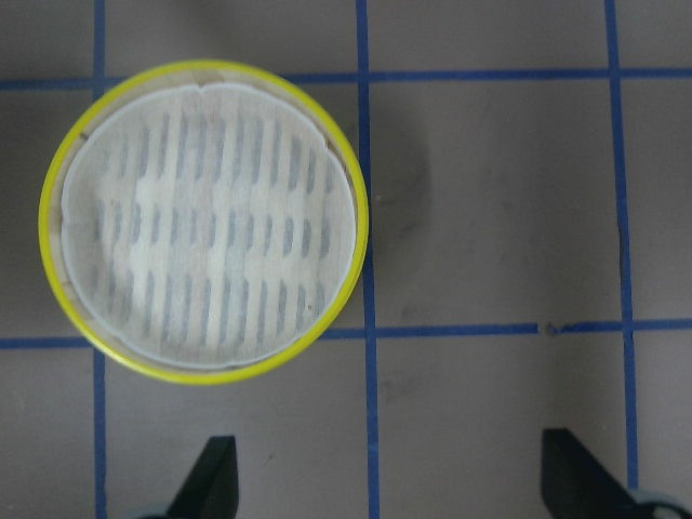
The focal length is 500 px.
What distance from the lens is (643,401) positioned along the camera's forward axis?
460 millimetres

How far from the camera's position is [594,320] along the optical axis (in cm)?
46.1

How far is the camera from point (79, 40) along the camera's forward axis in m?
0.456

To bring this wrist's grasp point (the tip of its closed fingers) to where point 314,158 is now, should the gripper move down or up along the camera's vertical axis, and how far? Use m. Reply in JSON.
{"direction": "up", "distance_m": 0.132}

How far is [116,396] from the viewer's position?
1.471ft

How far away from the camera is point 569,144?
465mm

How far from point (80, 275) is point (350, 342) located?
22.6 cm

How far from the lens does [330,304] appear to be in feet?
1.152

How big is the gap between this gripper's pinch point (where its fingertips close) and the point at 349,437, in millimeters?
311

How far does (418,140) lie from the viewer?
46.1cm

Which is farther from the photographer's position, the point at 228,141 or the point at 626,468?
the point at 626,468

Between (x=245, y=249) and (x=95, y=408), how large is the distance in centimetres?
22.0

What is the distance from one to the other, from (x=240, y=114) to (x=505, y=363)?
1.032 feet

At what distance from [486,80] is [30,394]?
0.503m

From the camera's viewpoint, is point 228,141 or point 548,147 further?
point 548,147

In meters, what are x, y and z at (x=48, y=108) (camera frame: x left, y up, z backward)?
(0.278, 0.135, -0.454)

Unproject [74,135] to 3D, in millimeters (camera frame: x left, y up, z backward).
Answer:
(200, 87, -358)

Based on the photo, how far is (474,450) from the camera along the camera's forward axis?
1.492 feet

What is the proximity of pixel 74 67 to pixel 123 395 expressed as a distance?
0.302m

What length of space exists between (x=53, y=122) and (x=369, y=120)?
288 millimetres

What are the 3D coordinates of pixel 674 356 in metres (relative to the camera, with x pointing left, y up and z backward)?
(-0.298, -0.093, -0.461)

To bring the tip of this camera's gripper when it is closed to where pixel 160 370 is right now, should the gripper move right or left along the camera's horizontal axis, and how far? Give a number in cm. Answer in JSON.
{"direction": "left", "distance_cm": 14.3}

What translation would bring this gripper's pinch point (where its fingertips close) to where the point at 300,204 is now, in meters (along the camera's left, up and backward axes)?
(0.050, 0.098, -0.211)

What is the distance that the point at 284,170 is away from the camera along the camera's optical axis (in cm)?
37.0
